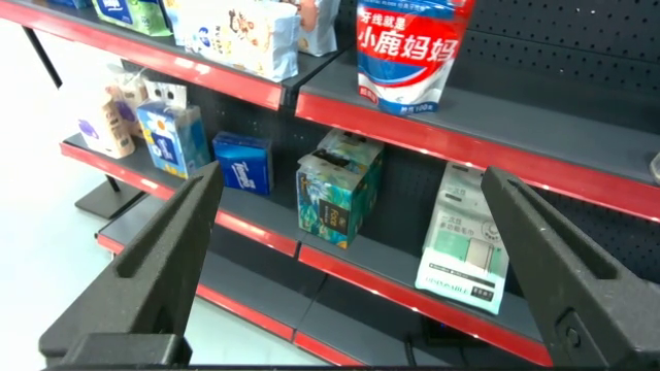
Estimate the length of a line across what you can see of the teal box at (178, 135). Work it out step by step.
Real size ≈ 15.3 cm
Opposite edges: (147, 146), (202, 128)
Size in the image = sqrt((202 - 147)^2 + (146 - 128)^2) = 58 px
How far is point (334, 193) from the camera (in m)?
0.692
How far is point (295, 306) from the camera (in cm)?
104.0
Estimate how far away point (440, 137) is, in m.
0.480
